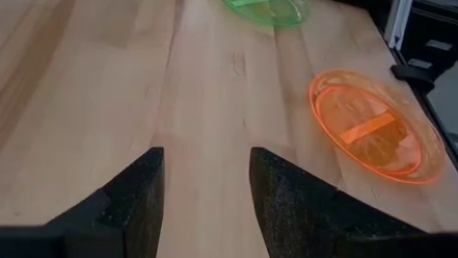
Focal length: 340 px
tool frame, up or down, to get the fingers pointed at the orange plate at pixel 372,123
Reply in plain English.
To aim directly at the orange plate at pixel 372,123, the end effector must shift, in its own frame, down.
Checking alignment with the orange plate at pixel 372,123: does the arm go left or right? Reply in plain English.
Compared with the jaws, the orange plate at pixel 372,123 is off to the right.
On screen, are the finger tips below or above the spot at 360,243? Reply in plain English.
The finger tips appear above the spot at 360,243 in the image.
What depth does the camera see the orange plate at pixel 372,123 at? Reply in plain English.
The distance from the camera to the orange plate at pixel 372,123 comes out to 15.0 inches.
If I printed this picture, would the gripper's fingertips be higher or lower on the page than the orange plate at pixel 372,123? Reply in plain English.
In the picture, the gripper's fingertips appear lower than the orange plate at pixel 372,123.
